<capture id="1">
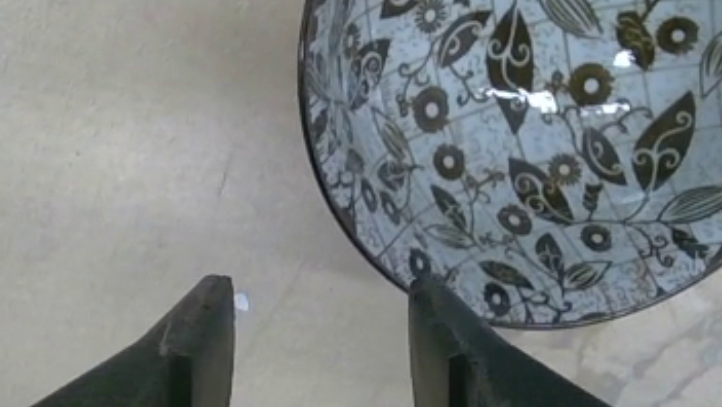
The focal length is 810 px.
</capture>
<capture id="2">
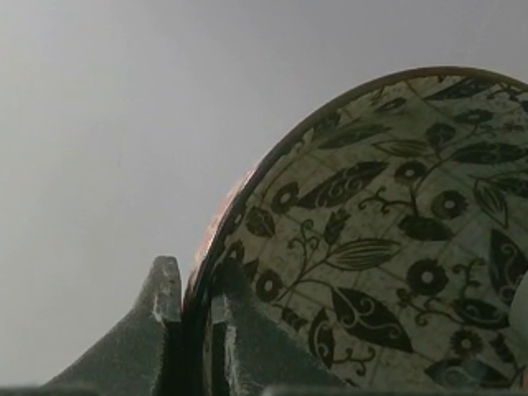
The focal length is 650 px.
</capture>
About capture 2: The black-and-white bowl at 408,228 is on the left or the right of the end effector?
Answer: right
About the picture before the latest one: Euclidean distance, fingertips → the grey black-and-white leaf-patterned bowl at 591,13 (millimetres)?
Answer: 92
